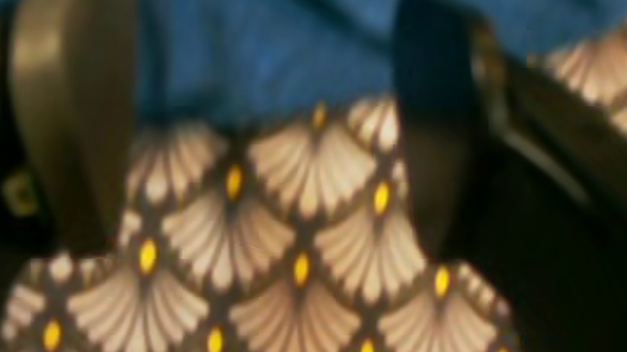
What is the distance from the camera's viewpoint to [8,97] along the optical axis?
7.7cm

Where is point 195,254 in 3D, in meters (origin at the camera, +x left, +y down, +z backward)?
(0.029, 0.018, -0.159)

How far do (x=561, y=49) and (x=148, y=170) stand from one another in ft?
0.365

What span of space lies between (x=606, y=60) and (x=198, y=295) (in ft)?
0.409

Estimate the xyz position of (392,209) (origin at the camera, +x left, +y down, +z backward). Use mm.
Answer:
(-20, 8, -173)

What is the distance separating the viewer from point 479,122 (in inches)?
3.28

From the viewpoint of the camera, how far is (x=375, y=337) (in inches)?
6.90

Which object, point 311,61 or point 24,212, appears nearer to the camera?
point 24,212

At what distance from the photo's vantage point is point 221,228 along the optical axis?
0.527ft

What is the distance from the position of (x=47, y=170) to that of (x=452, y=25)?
57mm

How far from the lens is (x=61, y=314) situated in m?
0.152

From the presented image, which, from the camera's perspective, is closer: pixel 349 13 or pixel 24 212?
pixel 24 212

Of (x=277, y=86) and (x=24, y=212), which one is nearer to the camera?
(x=24, y=212)

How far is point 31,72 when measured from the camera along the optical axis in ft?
0.249

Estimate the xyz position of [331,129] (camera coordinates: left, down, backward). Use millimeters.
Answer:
(-4, -12, -165)

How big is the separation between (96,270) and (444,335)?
0.090m

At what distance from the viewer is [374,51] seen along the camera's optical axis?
0.162m

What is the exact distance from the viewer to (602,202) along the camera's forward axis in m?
0.070

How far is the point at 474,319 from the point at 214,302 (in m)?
0.069

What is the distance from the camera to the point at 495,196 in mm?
88
